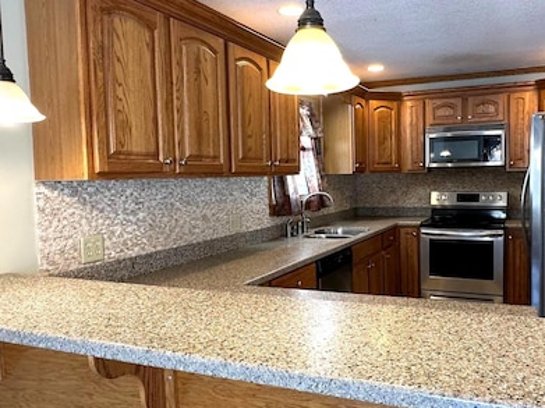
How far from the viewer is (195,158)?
7.22 feet

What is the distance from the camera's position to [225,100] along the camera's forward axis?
2395 mm

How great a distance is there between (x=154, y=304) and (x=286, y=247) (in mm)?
1811

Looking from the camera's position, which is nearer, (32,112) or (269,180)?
(32,112)

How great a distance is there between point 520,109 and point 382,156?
1351mm

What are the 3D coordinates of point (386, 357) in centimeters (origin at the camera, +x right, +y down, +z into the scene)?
(22, 29, 87)

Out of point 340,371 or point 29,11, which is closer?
point 340,371

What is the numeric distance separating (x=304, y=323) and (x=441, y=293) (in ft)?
11.4

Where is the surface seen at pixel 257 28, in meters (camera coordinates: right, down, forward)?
(-0.09, -1.11, 2.98)

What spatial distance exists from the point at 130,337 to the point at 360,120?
3.81 meters

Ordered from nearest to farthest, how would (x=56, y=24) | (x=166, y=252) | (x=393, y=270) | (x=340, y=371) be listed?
(x=340, y=371), (x=56, y=24), (x=166, y=252), (x=393, y=270)

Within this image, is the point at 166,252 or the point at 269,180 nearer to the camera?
the point at 166,252

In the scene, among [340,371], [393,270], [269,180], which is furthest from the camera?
[393,270]

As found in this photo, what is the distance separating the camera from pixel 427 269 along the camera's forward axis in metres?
4.24

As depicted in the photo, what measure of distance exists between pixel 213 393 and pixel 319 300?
41 centimetres

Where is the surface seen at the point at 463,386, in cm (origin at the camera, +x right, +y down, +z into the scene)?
(31, 30, 73)

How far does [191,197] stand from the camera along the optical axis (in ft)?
8.84

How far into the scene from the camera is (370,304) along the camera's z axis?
53.0 inches

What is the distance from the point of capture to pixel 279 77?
45.7 inches

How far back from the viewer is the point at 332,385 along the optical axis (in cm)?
80

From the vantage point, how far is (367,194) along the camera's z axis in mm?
5140

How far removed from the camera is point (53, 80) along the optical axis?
5.85 ft

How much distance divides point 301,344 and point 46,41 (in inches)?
58.3
